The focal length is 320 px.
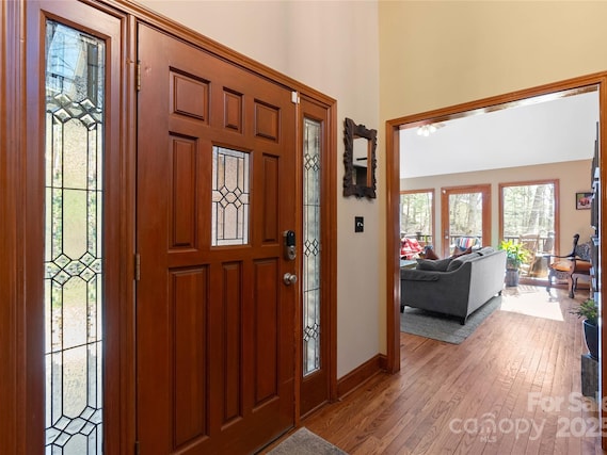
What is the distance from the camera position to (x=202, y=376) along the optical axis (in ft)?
4.79

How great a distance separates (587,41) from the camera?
188 cm

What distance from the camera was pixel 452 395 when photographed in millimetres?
2319

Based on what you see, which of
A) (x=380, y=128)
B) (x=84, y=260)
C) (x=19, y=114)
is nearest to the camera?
(x=19, y=114)

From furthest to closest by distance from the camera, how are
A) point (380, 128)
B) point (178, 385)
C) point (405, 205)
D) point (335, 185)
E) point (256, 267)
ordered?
point (405, 205) → point (380, 128) → point (335, 185) → point (256, 267) → point (178, 385)

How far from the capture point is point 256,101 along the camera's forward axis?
5.54 feet

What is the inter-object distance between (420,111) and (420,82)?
22cm

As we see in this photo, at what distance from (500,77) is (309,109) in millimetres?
1288

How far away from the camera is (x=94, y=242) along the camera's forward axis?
3.84ft

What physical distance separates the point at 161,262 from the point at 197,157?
1.59ft

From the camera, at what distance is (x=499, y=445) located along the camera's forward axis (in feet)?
5.94

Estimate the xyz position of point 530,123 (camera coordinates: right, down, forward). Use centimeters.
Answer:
(367, -169, 532)

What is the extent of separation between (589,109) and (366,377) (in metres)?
5.07

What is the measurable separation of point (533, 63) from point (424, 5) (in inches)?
37.9

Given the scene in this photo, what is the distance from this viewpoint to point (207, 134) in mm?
1461

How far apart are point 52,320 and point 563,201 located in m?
8.04

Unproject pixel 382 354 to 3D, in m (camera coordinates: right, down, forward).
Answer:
(0.65, 1.05, 2.69)

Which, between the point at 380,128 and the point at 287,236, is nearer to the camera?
the point at 287,236

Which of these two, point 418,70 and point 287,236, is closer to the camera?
point 287,236

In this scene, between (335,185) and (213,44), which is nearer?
(213,44)

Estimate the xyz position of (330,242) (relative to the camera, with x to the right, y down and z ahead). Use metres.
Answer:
(0.18, 0.10, 2.19)

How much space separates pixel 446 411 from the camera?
2127 mm

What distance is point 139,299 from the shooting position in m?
1.24
